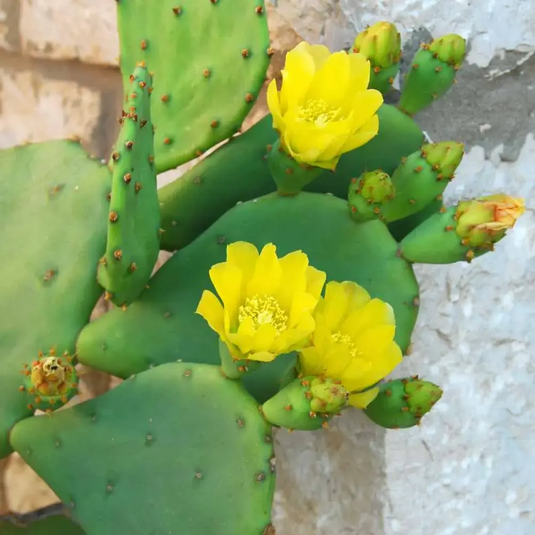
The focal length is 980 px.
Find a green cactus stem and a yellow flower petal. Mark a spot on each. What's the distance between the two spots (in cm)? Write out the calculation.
Green cactus stem: at (131, 200), depth ≈ 55.7 cm
Yellow flower petal: at (297, 75), depth ≈ 58.3 cm
Offset in the image plane ≈ 12.1 cm
Depth offset = 58.3 - 55.7 = 2.6 cm
Total distance = √(offset in the image plane² + depth offset²) = √(12.1² + 2.6²) = 12.4 cm
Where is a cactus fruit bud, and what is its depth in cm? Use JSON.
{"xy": [462, 230], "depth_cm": 58.9}
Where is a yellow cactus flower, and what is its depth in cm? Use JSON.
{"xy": [262, 301], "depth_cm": 54.6}
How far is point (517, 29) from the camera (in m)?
0.729
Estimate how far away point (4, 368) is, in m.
0.624
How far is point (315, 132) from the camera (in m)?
0.575
